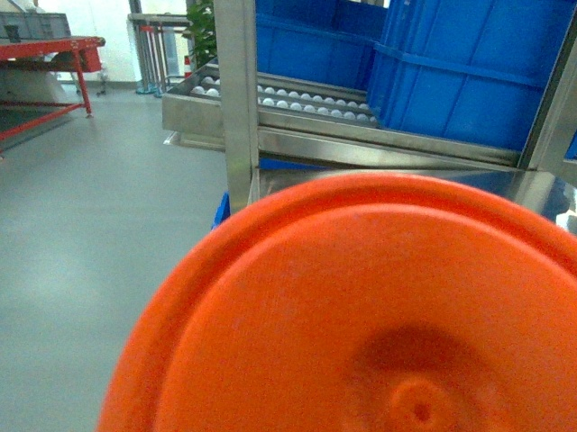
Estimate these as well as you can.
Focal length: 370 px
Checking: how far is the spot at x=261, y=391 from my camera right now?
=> 0.073 meters
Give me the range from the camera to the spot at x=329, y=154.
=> 0.744 meters
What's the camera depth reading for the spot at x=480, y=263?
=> 0.078 meters
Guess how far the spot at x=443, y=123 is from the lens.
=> 0.802 meters
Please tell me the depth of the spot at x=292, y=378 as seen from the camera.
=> 0.075 meters
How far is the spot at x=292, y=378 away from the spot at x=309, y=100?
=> 1.070 meters
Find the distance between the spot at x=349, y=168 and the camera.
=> 0.752 meters
